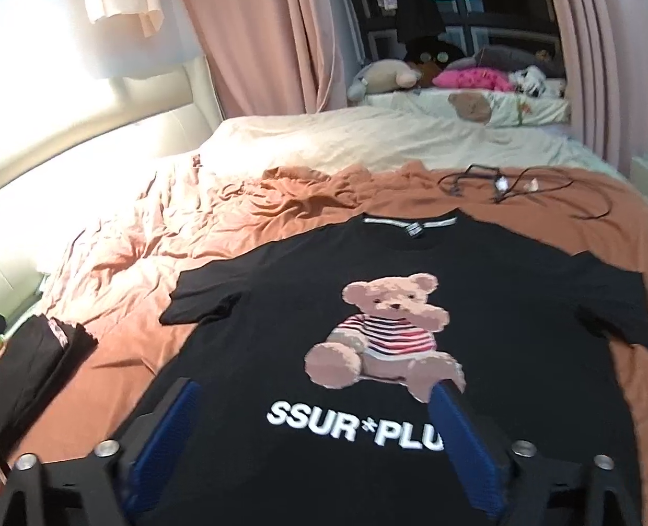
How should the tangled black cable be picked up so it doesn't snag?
Lift it slowly and untangle loops

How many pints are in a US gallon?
There are 8 pints in a US gallon.

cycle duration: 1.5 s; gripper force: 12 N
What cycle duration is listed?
The listed cycle duration is 1.5 s.

Let me know the depth of pixel (x=106, y=281). [centimetres]
From the lens, pixel (x=106, y=281) is about 69cm away.

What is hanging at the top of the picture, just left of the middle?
It is a pink curtain.

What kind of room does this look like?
A bedroom

